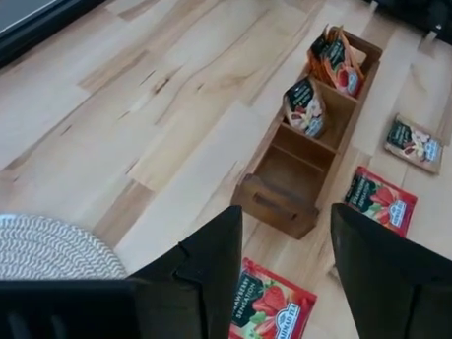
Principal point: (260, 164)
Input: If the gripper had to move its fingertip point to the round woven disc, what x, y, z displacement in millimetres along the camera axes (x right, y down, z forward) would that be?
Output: (-204, 47, 150)
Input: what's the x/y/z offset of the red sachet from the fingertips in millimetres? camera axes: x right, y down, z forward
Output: (2, 104, 170)
